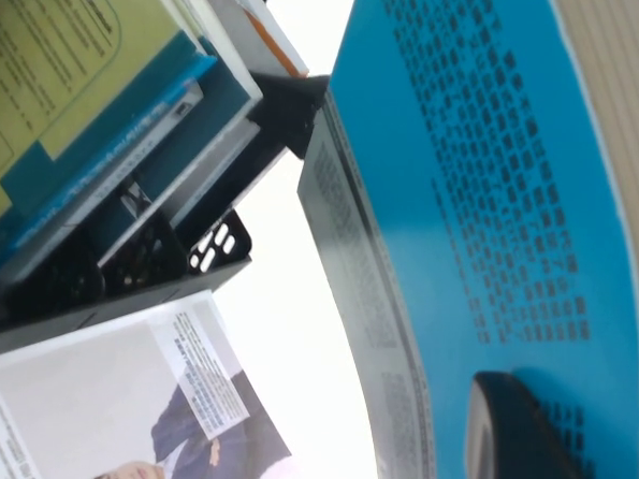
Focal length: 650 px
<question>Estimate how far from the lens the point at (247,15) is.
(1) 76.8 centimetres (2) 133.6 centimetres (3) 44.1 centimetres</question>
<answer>(3) 44.1 centimetres</answer>
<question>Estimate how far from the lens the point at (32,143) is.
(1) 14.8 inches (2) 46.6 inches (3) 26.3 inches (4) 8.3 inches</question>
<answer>(1) 14.8 inches</answer>
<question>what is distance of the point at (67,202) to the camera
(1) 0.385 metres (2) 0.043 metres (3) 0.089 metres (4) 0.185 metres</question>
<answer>(1) 0.385 metres</answer>
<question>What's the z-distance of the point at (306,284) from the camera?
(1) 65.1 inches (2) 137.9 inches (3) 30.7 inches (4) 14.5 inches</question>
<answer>(3) 30.7 inches</answer>
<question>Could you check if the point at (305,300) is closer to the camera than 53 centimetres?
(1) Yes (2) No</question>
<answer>(2) No</answer>
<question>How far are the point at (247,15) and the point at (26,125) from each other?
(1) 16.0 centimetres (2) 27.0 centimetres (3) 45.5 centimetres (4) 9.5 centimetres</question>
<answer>(1) 16.0 centimetres</answer>
